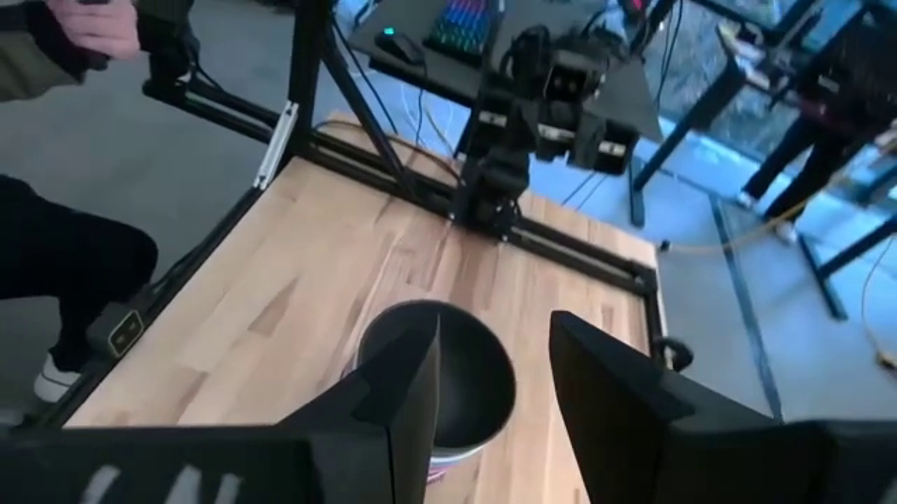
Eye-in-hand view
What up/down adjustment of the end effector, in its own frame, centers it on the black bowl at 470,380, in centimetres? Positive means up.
-22

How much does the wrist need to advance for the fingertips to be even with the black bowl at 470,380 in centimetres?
28

